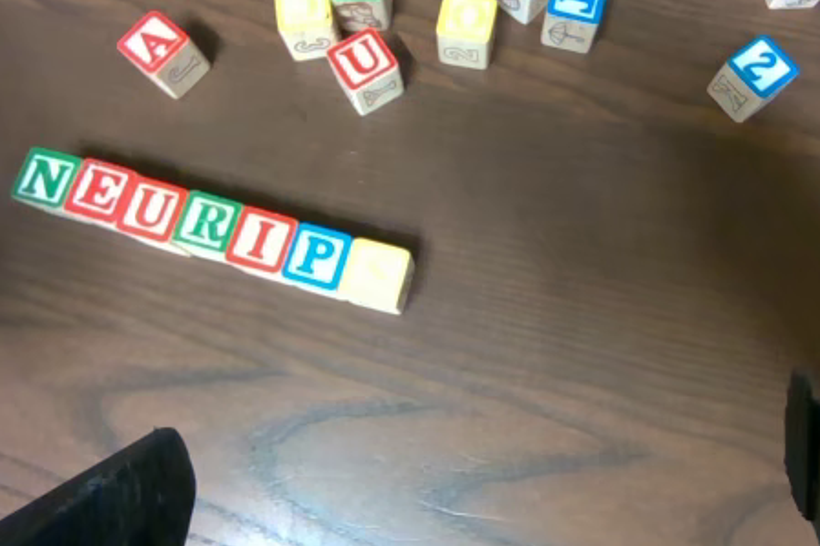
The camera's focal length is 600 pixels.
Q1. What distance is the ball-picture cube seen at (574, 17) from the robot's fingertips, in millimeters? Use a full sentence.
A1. From the end effector fingertips to the ball-picture cube seen at (574, 17) it is 290 mm.

